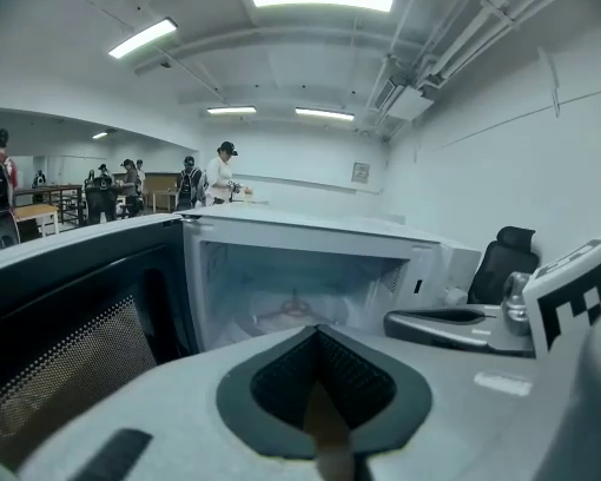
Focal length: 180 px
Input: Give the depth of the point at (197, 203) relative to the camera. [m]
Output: approx. 2.31 m
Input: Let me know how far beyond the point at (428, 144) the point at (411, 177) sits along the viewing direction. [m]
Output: approx. 0.57 m
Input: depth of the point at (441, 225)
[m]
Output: approx. 2.00 m
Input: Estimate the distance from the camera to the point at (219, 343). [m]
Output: approx. 0.25 m
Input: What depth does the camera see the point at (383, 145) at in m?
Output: approx. 4.17 m
